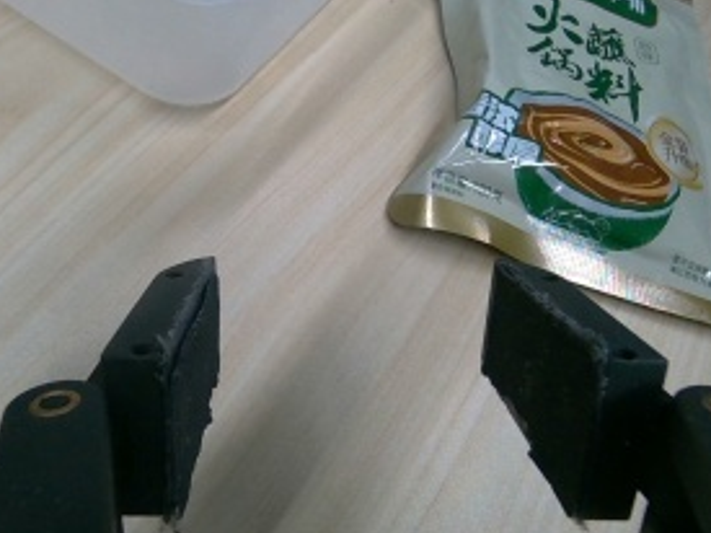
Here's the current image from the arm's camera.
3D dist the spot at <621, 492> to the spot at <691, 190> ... 16.4 cm
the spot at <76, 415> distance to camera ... 6.3 cm
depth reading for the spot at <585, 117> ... 20.1 cm
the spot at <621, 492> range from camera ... 7.7 cm
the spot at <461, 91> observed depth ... 20.0 cm
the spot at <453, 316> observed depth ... 16.9 cm
